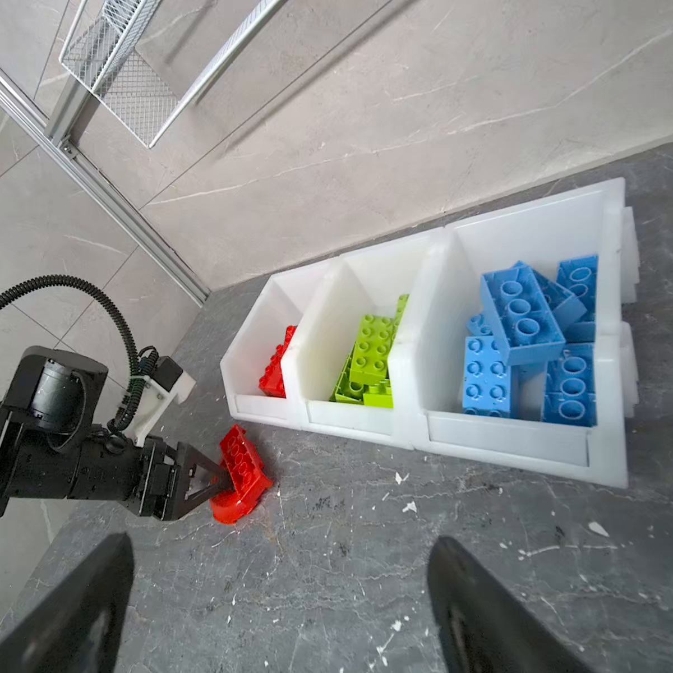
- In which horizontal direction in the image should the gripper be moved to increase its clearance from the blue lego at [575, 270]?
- left
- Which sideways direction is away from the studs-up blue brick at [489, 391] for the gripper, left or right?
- left
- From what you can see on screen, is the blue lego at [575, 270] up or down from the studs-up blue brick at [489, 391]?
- up
